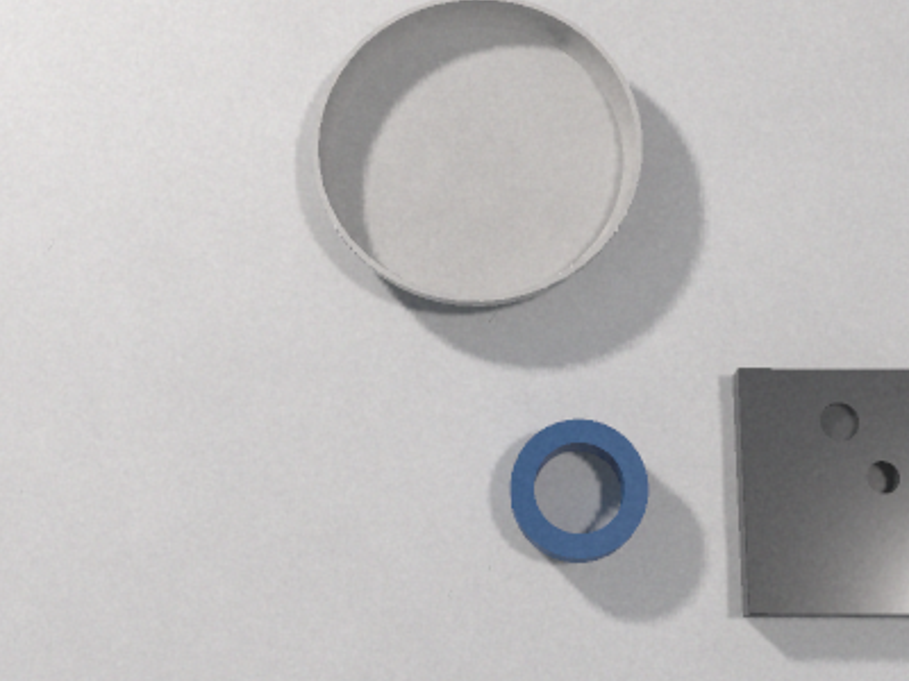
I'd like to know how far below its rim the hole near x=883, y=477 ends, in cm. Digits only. 0.9
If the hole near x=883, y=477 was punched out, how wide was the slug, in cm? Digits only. 1.2
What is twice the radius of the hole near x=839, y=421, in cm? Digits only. 1.4
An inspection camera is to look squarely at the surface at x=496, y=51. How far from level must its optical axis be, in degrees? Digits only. 90
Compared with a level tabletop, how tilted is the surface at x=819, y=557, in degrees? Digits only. 0
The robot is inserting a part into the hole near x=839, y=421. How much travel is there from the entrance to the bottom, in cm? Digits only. 0.4
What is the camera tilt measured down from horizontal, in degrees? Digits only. 76
